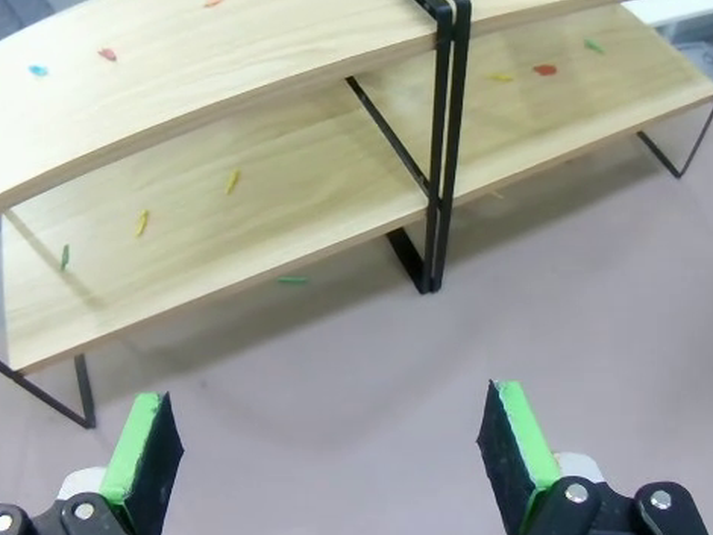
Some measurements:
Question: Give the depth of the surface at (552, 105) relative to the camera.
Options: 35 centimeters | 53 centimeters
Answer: 53 centimeters

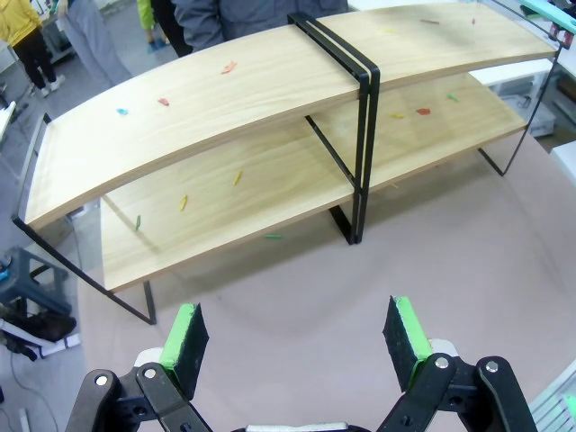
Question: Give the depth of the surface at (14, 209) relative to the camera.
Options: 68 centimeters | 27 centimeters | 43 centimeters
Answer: 27 centimeters

